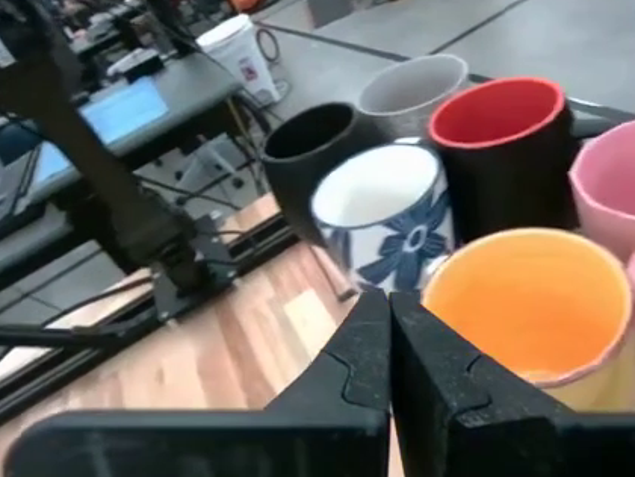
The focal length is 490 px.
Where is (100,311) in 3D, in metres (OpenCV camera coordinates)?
(-0.350, 0.117, 0.813)

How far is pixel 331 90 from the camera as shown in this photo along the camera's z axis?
3.543 meters

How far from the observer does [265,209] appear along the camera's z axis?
867mm

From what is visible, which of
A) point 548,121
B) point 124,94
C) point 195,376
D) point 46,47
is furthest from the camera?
point 124,94

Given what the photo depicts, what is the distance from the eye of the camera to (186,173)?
3225 millimetres

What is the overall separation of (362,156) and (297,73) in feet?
12.933

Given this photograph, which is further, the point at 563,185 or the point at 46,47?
the point at 46,47

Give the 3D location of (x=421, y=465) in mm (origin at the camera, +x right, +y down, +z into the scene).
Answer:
(16, 36, 77)

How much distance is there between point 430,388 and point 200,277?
0.681 meters

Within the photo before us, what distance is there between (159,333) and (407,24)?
3.897 m

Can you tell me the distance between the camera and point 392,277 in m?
0.302

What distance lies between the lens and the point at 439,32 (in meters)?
3.609

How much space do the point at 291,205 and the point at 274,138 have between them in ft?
0.224

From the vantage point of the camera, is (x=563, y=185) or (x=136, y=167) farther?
(x=136, y=167)

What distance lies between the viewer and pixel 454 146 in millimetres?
299

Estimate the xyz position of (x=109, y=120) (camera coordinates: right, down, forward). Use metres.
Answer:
(-0.484, -0.276, 1.163)

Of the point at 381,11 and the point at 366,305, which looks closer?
the point at 366,305

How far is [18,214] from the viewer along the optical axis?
1.063 metres

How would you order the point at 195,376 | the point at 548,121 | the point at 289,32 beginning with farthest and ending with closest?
the point at 289,32
the point at 195,376
the point at 548,121

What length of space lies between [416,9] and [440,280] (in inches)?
177.43

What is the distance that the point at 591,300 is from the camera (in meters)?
0.218

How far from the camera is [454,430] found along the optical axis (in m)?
0.061

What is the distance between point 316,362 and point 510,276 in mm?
193
